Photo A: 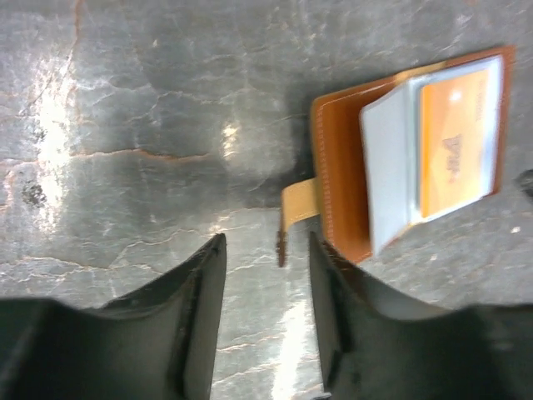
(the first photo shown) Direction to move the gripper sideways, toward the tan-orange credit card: right.
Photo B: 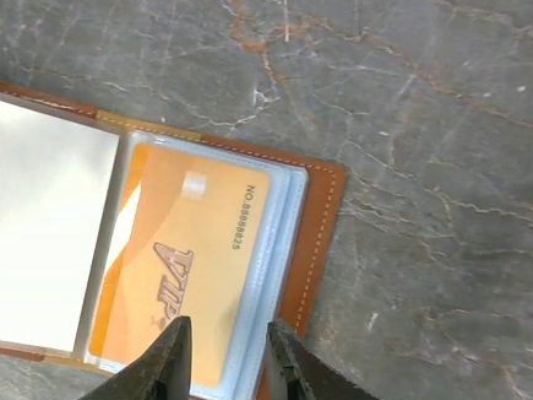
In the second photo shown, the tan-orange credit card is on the left.
